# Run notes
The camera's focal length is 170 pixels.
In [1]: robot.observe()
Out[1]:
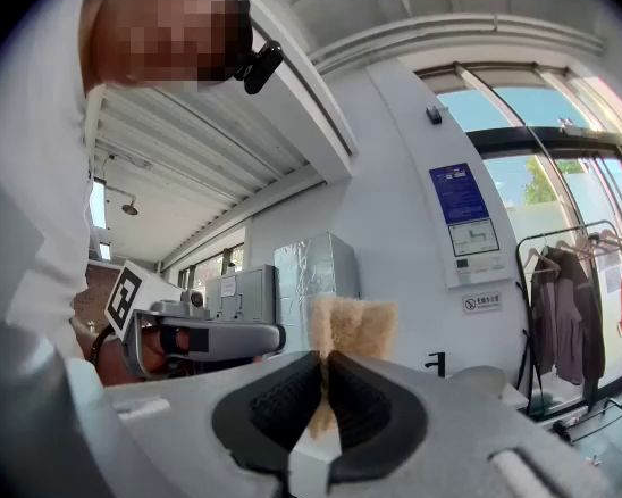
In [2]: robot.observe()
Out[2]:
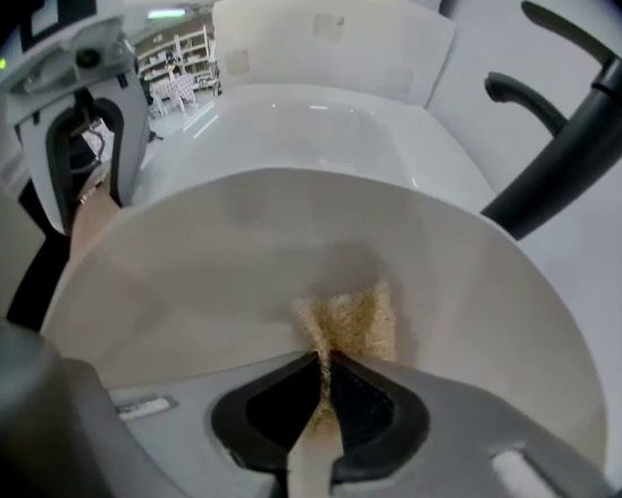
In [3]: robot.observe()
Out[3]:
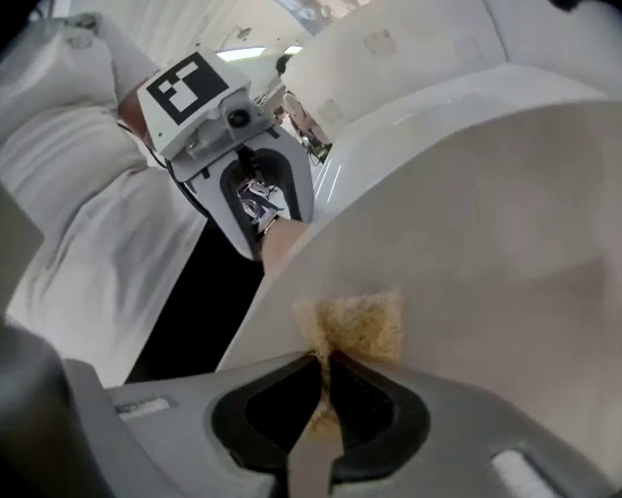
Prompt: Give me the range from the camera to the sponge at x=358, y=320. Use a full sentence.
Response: The photo places the sponge at x=358, y=320 at a depth of 0.11 m.

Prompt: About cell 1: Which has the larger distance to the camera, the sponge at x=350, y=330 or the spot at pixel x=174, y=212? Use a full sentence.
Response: Between the sponge at x=350, y=330 and the spot at pixel x=174, y=212, the more distant from the lens is the spot at pixel x=174, y=212.

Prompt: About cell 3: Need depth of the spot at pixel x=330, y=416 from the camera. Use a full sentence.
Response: The camera sees the spot at pixel x=330, y=416 at a depth of 0.09 m.

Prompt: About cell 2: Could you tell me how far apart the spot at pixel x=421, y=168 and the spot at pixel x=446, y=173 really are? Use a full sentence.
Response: As the crow flies, the spot at pixel x=421, y=168 to the spot at pixel x=446, y=173 is 0.03 m.

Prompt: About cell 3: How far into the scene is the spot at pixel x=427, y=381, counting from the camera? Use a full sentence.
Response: The spot at pixel x=427, y=381 lies at roughly 0.05 m from the camera.

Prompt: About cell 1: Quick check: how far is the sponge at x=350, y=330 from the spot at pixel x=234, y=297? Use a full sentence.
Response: A straight line from the sponge at x=350, y=330 to the spot at pixel x=234, y=297 would be 1.36 m long.

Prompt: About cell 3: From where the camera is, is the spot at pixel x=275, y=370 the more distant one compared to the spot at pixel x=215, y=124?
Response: no

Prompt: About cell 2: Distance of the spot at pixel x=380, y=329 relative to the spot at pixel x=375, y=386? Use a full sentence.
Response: Measured in 3D, the distance from the spot at pixel x=375, y=386 to the spot at pixel x=380, y=329 is 0.05 m.

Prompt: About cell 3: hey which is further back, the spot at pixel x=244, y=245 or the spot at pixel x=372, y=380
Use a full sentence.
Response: Between the spot at pixel x=244, y=245 and the spot at pixel x=372, y=380, the object deeper in the scene is the spot at pixel x=244, y=245.

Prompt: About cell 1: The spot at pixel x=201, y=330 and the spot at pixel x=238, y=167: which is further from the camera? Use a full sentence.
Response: From the camera's viewpoint, the farther of the spot at pixel x=201, y=330 and the spot at pixel x=238, y=167 is the spot at pixel x=238, y=167.

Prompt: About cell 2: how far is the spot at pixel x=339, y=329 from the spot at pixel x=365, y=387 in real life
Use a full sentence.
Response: The distance separating the spot at pixel x=365, y=387 and the spot at pixel x=339, y=329 is roughly 0.05 m.

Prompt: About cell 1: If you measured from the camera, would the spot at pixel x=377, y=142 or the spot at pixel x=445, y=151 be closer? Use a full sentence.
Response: In the depth comparison of the spot at pixel x=377, y=142 and the spot at pixel x=445, y=151, the closer one is the spot at pixel x=445, y=151.

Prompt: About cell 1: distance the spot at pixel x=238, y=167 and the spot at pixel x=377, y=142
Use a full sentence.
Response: Going straight from the spot at pixel x=238, y=167 to the spot at pixel x=377, y=142 covers 1.44 m.

